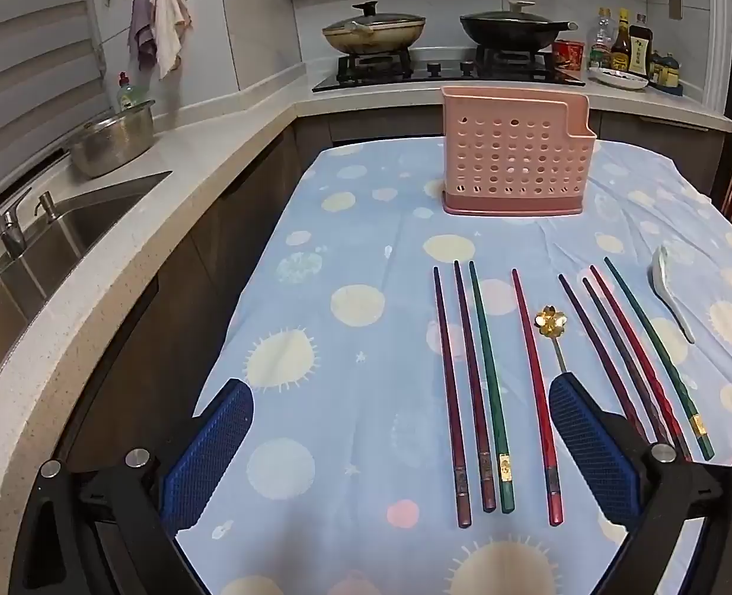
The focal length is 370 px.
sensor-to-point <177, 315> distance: 17.5 inches.
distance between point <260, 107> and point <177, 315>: 25.4 inches.
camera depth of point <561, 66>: 37.9 inches.
